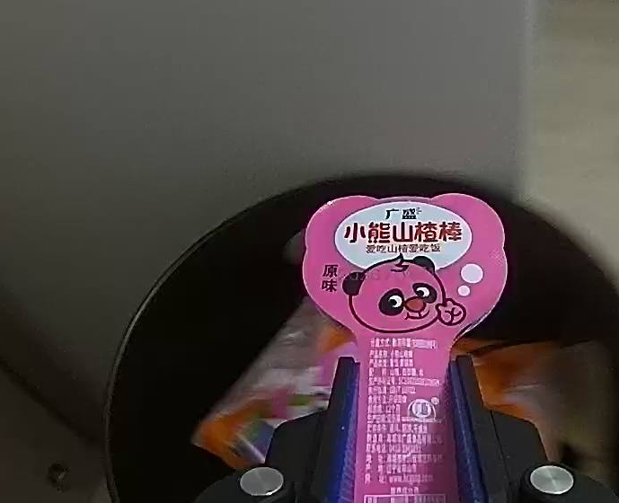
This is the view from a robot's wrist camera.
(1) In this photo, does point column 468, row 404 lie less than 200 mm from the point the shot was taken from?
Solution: Yes
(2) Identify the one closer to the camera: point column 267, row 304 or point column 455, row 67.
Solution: Point column 455, row 67
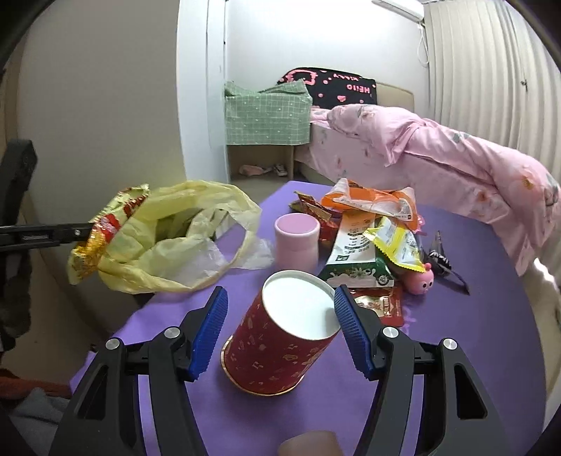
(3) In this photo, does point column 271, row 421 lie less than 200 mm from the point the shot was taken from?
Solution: Yes
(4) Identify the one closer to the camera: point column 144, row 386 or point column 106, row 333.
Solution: Point column 144, row 386
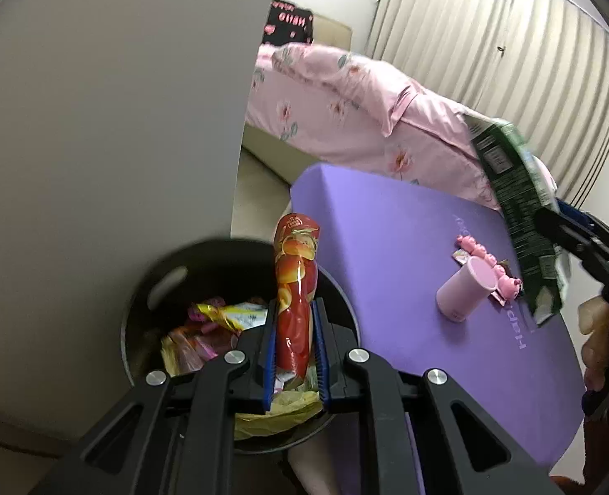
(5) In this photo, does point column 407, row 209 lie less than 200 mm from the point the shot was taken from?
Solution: No
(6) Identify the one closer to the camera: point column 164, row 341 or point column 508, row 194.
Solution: Point column 508, row 194
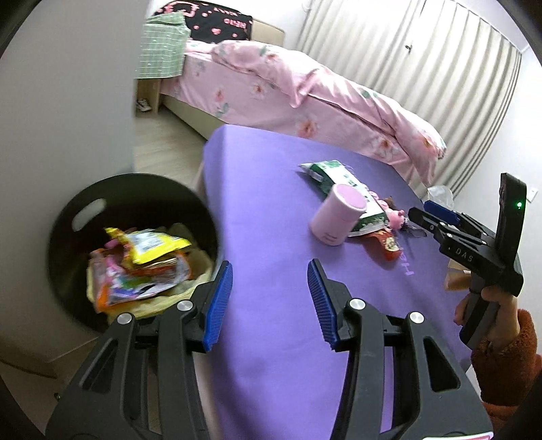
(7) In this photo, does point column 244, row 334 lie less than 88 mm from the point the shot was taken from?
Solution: No
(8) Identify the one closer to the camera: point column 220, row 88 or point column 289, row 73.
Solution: Point column 289, row 73
